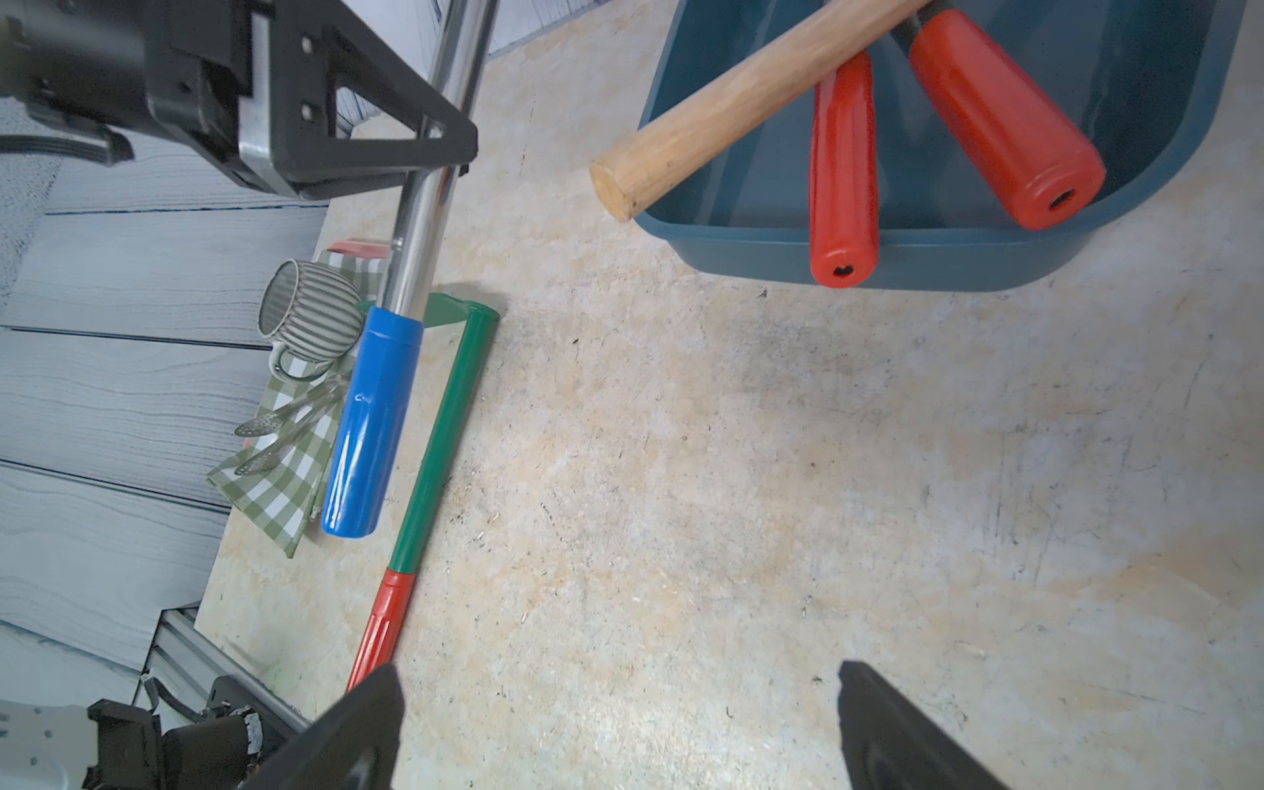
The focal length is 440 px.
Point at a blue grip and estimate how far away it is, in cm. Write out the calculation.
Pixel: (362, 462)
Endpoints: (343, 536), (398, 315)
Span in the image = sqrt((398 - 343)^2 + (536 - 315)^2) = 228 px
True span: about 10.0 cm
Distance from the camera = focal length * true span / span in the image = 440 * 10.0 / 228 = 19.3 cm
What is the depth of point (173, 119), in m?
0.141
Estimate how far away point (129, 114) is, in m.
0.155
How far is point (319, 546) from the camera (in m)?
0.472
